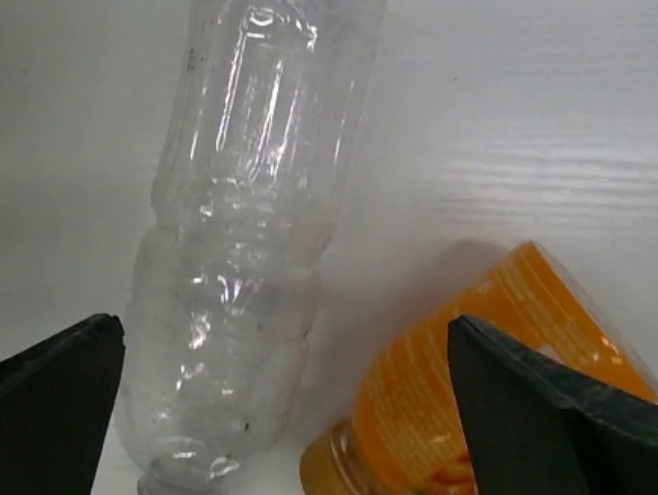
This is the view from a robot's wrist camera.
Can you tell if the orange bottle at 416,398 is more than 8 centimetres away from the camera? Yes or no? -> Yes.
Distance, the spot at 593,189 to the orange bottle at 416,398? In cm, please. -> 11.2 centimetres.
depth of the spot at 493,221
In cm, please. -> 23.1 centimetres.
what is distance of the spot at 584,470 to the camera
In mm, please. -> 78 millimetres.
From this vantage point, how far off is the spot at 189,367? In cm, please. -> 18.8 centimetres.
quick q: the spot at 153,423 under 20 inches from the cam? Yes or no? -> Yes.
